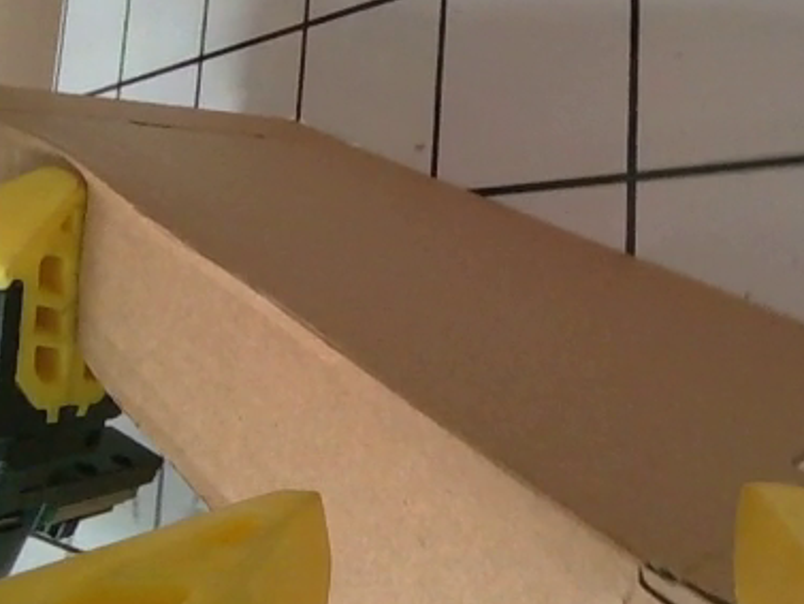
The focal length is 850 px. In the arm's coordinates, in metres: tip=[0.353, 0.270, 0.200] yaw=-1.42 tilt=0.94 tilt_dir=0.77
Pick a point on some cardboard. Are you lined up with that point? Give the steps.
Cardboard: pixel (472, 427)
Spot straight below the gripper: (688, 509)
Error right in the image ≈ -0.035 m
Error up in the image ≈ 0.012 m
Image right, in the arm's axes = (cos(yaw), sin(yaw)) = (cos(-1.42), sin(-1.42)) = (0.150, -0.989)
Image up, in the arm's axes = (-sin(yaw), cos(yaw)) = (0.989, 0.150)
Move = error right × image right + error up × image up = -0.035 × (0.150, -0.989) + 0.012 × (0.989, 0.150) = (0.007, 0.036) m
Target = tip + move = (0.353, 0.270) + (0.007, 0.036) = (0.360, 0.306) m
Distance to move = √(0.007² + 0.036²) = 0.037 m
Lined up (within 0.02 m)? 0.037 ≥ 0.02, so no
